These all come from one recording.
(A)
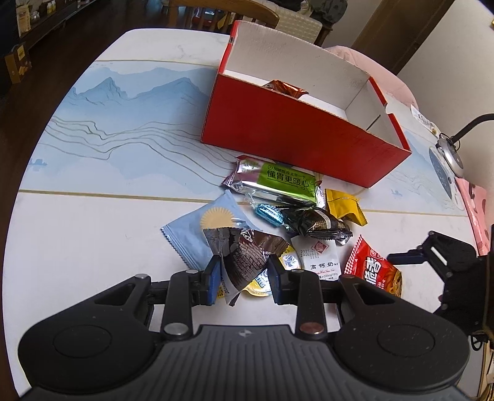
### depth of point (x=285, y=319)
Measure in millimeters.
217

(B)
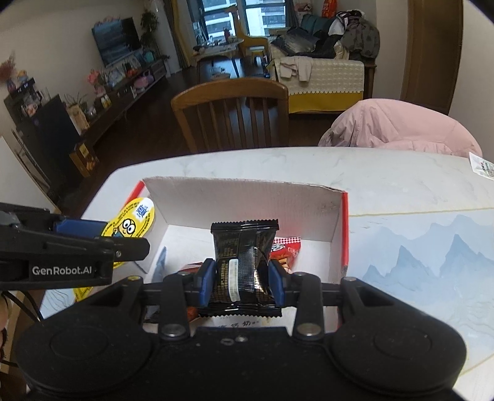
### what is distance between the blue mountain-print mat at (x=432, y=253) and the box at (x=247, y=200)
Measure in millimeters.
307

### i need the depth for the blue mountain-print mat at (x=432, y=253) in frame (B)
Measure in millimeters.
267

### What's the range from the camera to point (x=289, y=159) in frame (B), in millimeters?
449

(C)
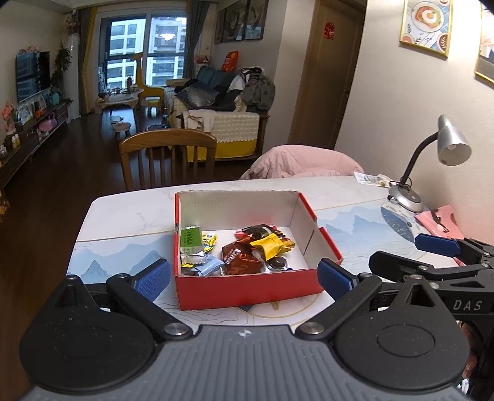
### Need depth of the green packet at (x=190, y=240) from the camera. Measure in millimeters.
446

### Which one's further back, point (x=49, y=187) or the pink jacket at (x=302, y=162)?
point (x=49, y=187)

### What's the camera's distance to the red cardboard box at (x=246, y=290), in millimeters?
345

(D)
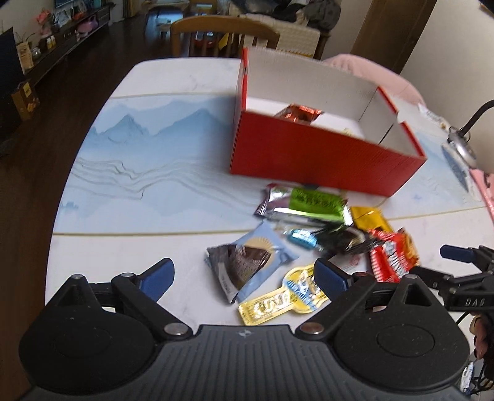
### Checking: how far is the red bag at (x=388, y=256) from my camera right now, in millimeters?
245

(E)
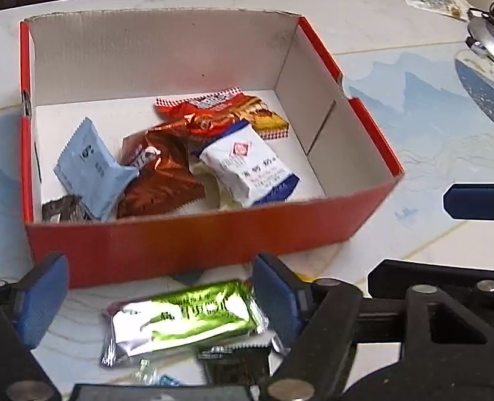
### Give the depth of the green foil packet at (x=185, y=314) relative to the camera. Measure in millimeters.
317

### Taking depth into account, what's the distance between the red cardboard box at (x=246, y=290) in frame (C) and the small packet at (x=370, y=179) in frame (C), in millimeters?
802

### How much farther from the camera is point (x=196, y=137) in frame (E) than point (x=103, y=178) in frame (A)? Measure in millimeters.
147

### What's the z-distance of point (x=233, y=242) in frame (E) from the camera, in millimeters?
323

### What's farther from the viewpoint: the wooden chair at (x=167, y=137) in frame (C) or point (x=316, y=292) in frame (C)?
wooden chair at (x=167, y=137) in frame (C)

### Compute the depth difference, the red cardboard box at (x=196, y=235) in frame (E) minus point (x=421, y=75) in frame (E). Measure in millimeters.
-343

